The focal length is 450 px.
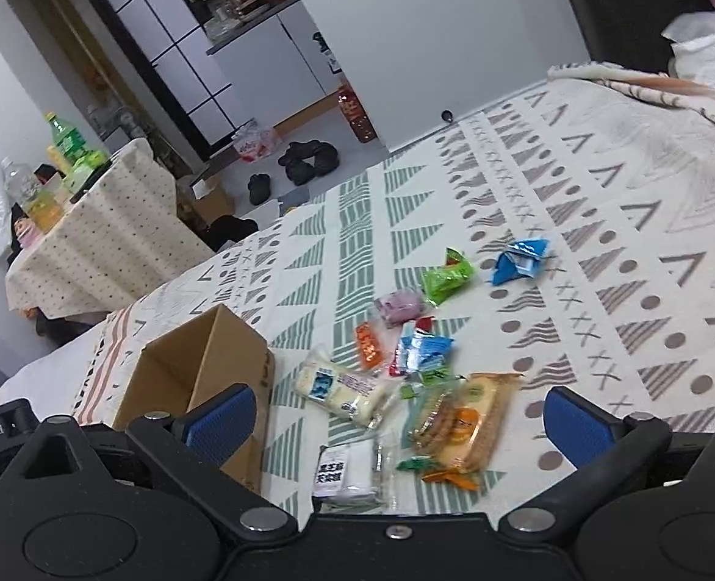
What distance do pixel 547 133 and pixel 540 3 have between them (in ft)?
3.85

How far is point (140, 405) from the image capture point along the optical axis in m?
0.48

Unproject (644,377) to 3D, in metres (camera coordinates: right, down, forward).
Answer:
(0.205, 0.065, 0.276)

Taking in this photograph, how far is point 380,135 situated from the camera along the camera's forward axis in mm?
1670

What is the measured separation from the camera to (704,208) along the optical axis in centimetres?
32.2

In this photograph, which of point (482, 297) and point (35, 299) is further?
point (35, 299)

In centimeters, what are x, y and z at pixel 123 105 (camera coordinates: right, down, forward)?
(-180.7, -137.6, 292.3)

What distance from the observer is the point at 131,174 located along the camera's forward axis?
1.04 meters

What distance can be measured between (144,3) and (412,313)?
11.182 feet

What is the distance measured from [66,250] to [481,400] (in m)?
1.01

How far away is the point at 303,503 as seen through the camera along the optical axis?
0.36 meters

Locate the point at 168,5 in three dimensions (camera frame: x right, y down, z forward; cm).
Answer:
(-142.1, -202.8, 260.8)

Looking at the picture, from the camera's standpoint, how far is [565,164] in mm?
484

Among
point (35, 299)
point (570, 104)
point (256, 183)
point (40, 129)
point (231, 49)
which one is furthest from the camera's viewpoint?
point (231, 49)

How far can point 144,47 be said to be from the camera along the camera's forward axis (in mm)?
2805

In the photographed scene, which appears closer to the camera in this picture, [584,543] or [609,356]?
[584,543]

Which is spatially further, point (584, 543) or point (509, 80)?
point (509, 80)

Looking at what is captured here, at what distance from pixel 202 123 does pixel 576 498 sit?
369.6cm

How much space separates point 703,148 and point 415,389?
368 mm

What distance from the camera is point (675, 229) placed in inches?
13.33

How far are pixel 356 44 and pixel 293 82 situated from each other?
1341mm

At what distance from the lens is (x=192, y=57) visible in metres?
2.89

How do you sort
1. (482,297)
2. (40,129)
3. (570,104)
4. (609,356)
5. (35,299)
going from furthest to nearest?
(40,129)
(35,299)
(570,104)
(482,297)
(609,356)
